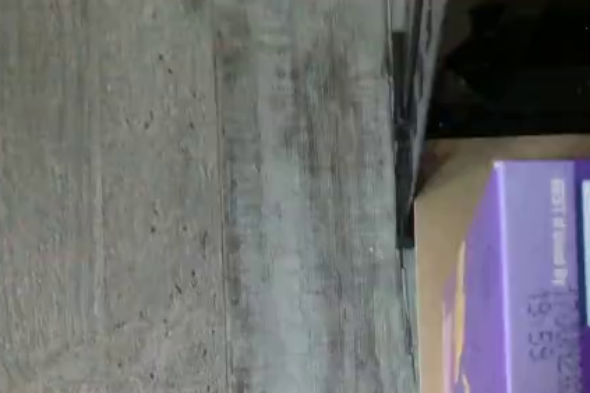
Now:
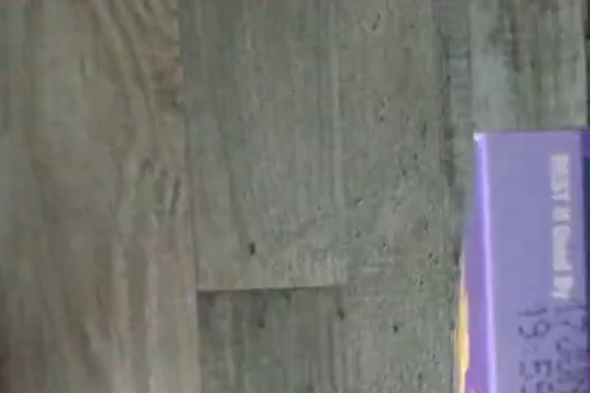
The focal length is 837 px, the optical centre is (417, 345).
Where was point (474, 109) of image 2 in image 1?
[265, 217]
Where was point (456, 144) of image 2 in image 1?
[243, 257]
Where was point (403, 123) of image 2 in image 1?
[179, 234]
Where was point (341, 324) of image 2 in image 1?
out of view
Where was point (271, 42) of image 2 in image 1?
[23, 142]
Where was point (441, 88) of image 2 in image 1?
[225, 194]
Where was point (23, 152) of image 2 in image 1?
out of view
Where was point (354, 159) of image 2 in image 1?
[119, 275]
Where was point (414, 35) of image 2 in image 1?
[194, 135]
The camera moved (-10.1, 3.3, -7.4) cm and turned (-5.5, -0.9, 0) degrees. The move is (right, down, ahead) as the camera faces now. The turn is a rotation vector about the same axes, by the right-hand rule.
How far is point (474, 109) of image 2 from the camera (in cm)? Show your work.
In image 1: (265, 217)
Lens distortion: small
Corrected for the turn = (265, 217) rotated by (5.5, 0.9, 0) degrees = (276, 134)
Parallax in x = 276 - 474 = -198 px
Pixels from centre = 276 - 417 = -141 px
Depth = (focal length · move right - pixels from centre · move ahead) / parallax = (837 · (-10.1) - (-141) · (-7.4)) / (-198) = (-8453.7 - 1043.4) / (-198) = -9497.1 / (-198) = 48.0 cm
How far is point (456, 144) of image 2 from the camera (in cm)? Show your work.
In image 1: (243, 257)
Lens distortion: small
Corrected for the turn = (243, 257) rotated by (5.5, 0.9, 0) degrees = (254, 175)
Parallax in x = 254 - 456 = -202 px
Pixels from centre = 254 - 417 = -163 px
Depth = (focal length · move right - pixels from centre · move ahead) / parallax = (837 · (-10.1) - (-163) · (-7.4)) / (-202) = (-8453.7 - 1206.2) / (-202) = -9659.9 / (-202) = 47.8 cm
